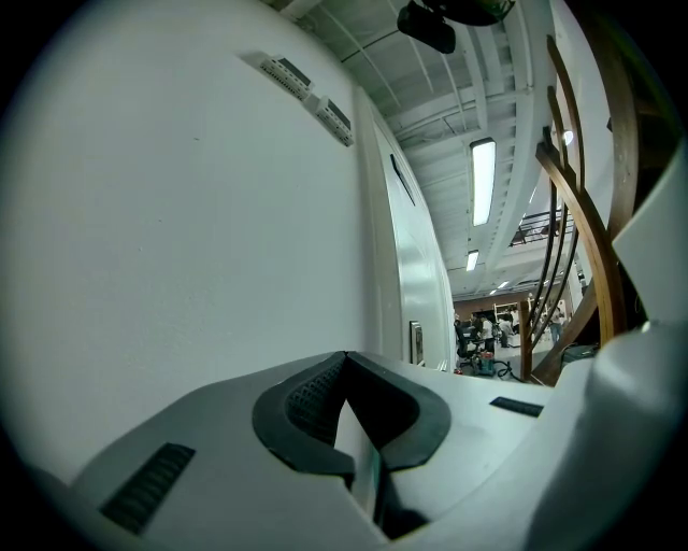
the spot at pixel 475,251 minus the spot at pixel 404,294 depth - 238.7 cm.
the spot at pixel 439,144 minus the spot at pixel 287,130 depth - 89.0 cm.
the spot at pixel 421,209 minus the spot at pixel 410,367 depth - 98.8 cm.
